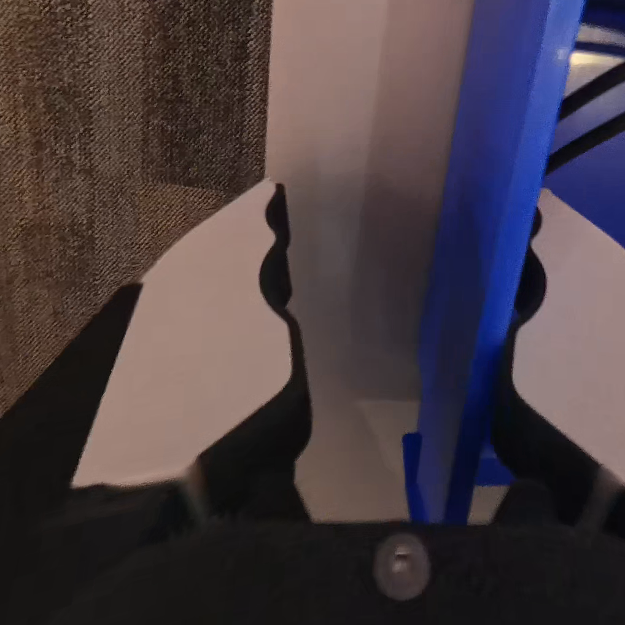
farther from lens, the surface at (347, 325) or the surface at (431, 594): the surface at (347, 325)
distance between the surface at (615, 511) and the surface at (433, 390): 0.070 m
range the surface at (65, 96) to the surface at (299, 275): 0.865 m
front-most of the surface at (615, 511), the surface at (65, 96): the surface at (615, 511)
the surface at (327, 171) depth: 0.166 m
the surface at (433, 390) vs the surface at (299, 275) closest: the surface at (433, 390)
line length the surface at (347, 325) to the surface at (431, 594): 0.145 m
